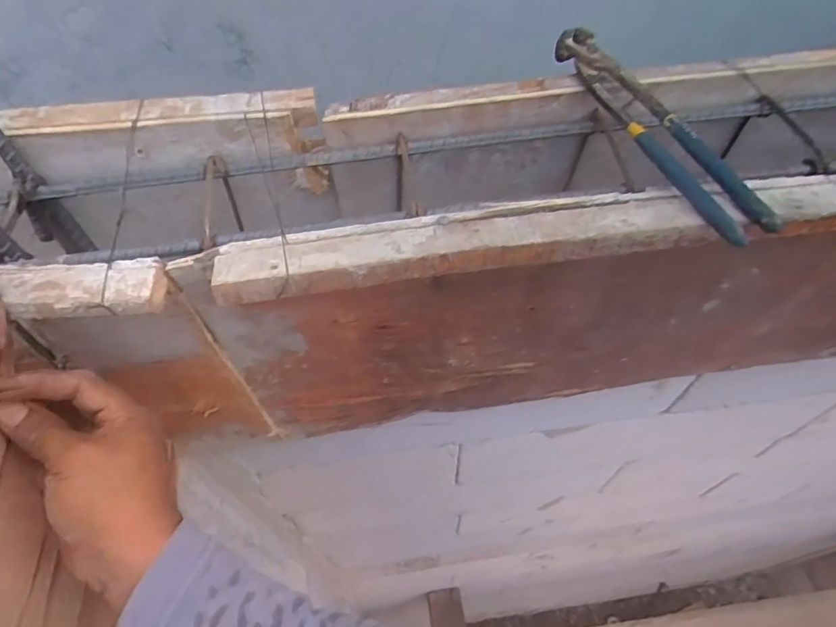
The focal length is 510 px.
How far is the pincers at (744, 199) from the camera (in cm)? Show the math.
Edge pixels: (570, 29), (767, 232)
Actual size ≈ 20.2 cm
Size in pixels = √((767 - 570)² + (232 - 29)²) = 283 px
Depth = focal length × actual size / size in pixels = 510 × 20.2 / 283 = 36.4 cm
